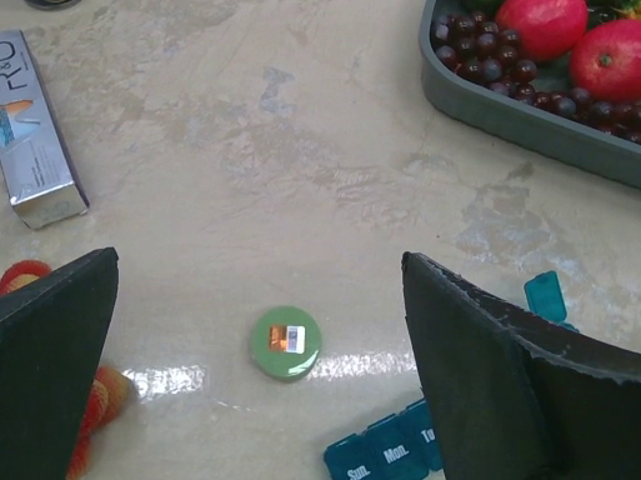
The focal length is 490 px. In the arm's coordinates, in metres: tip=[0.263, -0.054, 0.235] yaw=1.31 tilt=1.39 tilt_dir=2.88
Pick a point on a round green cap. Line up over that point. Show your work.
Round green cap: at (286, 336)
Going straight down, the gripper lands at: (268, 385)
Offset right in the image ≈ 0.013 m
Offset up in the image ≈ 0.029 m
Image right, in the arm's axes = (cos(yaw), sin(yaw)) = (cos(1.31), sin(1.31)) = (0.258, 0.966)
Image up, in the arm's axes = (-sin(yaw), cos(yaw)) = (-0.966, 0.258)
Move = offset right · image right + offset up · image up = 0.013 · (0.258, 0.966) + 0.029 · (-0.966, 0.258) = (-0.025, 0.020) m
New position = tip + move = (0.263, -0.054) + (-0.025, 0.020) = (0.238, -0.034) m
Length of the move = √((-0.025)² + 0.020²) = 0.032 m
Already lined up (within 0.02 m)? 0.032 ≥ 0.02, so no
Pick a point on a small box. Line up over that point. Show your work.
Small box: at (43, 183)
Going straight down, the gripper lands at: (268, 385)
Offset right in the image ≈ -0.172 m
Offset up in the image ≈ 0.135 m
Image right, in the arm's axes = (cos(yaw), sin(yaw)) = (cos(1.31), sin(1.31)) = (0.258, 0.966)
Image up, in the arm's axes = (-sin(yaw), cos(yaw)) = (-0.966, 0.258)
Move = offset right · image right + offset up · image up = -0.172 · (0.258, 0.966) + 0.135 · (-0.966, 0.258) = (-0.175, -0.131) m
New position = tip + move = (0.263, -0.054) + (-0.175, -0.131) = (0.088, -0.185) m
Length of the move = √((-0.175)² + (-0.131)²) = 0.219 m
Already lined up (within 0.02 m)? 0.219 ≥ 0.02, so no
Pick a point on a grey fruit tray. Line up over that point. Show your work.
Grey fruit tray: at (567, 141)
Going straight down, the gripper lands at: (268, 385)
Offset right in the image ≈ 0.246 m
Offset up in the image ≈ 0.182 m
Image right, in the arm's axes = (cos(yaw), sin(yaw)) = (cos(1.31), sin(1.31)) = (0.258, 0.966)
Image up, in the arm's axes = (-sin(yaw), cos(yaw)) = (-0.966, 0.258)
Move = offset right · image right + offset up · image up = 0.246 · (0.258, 0.966) + 0.182 · (-0.966, 0.258) = (-0.112, 0.285) m
New position = tip + move = (0.263, -0.054) + (-0.112, 0.285) = (0.151, 0.231) m
Length of the move = √((-0.112)² + 0.285²) = 0.306 m
Already lined up (within 0.02 m)? 0.306 ≥ 0.02, so no
